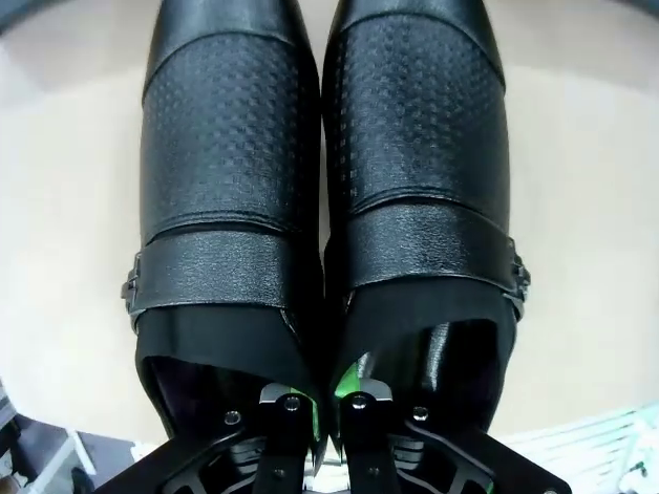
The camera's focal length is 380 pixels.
Query: How far does the camera sit from point (82,45)?
[A] 21.7 cm
[B] 45.4 cm
Result: [A]
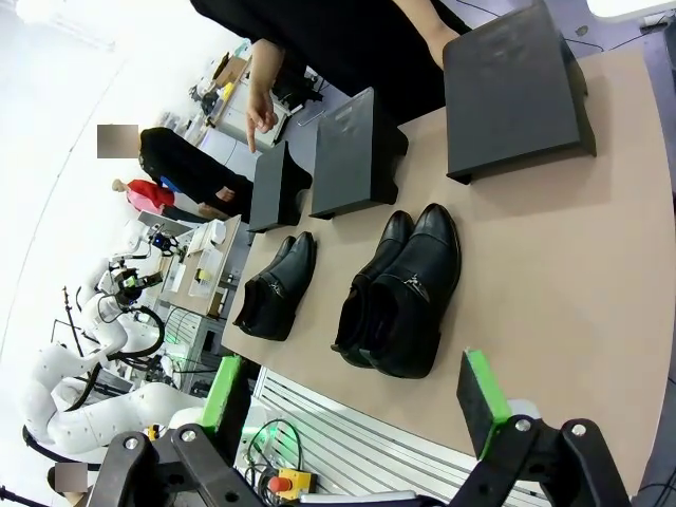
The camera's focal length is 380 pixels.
Query: How far does the camera sit from point (577,305)?
[A] 21.8 cm
[B] 37.5 cm
[C] 7.4 cm
[D] 12.7 cm
Result: [B]
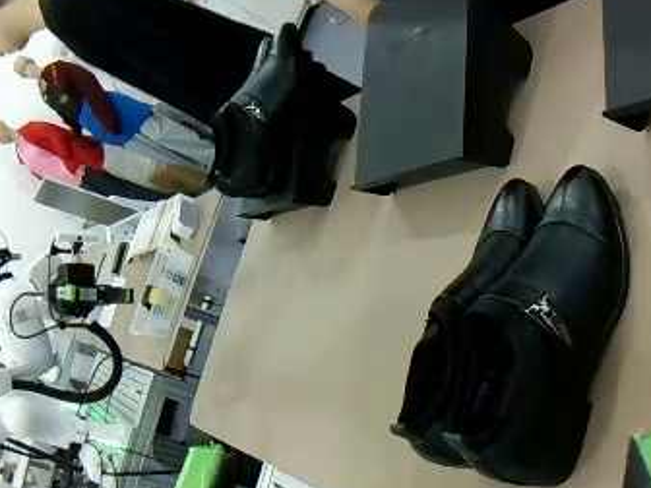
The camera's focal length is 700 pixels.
Query: How far does the camera sit from point (372,41)?
[A] 370.4 cm
[B] 87.7 cm
[C] 229.2 cm
[D] 141.8 cm
Result: [B]
